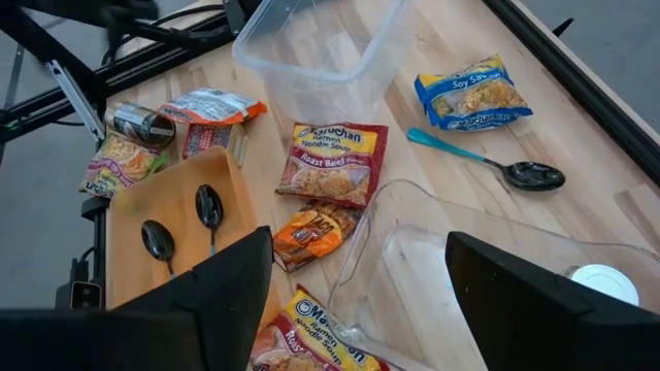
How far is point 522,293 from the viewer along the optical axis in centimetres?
7.0

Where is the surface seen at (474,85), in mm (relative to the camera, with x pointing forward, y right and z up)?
(438, 190, 134)

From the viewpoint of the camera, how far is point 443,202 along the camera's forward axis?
43.6cm

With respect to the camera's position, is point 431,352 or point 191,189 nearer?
point 431,352

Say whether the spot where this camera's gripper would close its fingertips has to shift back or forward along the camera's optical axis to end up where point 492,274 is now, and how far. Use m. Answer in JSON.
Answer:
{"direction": "back", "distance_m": 0.030}

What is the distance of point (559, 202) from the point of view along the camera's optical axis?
1.320ft

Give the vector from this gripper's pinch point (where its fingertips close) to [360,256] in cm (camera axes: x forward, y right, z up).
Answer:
(32.1, 2.9, -7.0)

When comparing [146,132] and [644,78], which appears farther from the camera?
[644,78]

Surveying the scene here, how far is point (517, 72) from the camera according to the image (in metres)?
0.491

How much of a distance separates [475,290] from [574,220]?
39.4cm

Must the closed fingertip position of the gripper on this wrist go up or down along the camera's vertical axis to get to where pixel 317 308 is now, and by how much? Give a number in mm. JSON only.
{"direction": "down", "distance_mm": 125}

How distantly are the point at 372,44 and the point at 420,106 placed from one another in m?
0.162

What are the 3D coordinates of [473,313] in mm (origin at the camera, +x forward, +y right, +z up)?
(89, 39, -34)

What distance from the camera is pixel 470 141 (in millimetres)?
462

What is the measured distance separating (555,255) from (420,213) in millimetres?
158

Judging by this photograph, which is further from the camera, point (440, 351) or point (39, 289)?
point (39, 289)

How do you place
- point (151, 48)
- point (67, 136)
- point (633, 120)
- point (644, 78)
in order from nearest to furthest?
point (633, 120) → point (151, 48) → point (644, 78) → point (67, 136)

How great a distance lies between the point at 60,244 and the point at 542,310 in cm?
203.6

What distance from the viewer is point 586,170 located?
1.349 ft

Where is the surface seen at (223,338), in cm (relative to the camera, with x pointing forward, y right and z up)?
(6.9, -2.2, -3.1)

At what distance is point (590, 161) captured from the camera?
41.4cm

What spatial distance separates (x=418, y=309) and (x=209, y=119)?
388mm

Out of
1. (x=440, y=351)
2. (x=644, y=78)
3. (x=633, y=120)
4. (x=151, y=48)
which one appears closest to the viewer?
(x=440, y=351)

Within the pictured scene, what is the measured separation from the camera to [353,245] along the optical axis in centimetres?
43.8

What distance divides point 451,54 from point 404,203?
0.881ft

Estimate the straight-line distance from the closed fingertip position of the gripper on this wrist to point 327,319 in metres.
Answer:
0.305

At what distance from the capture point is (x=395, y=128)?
50.0 centimetres
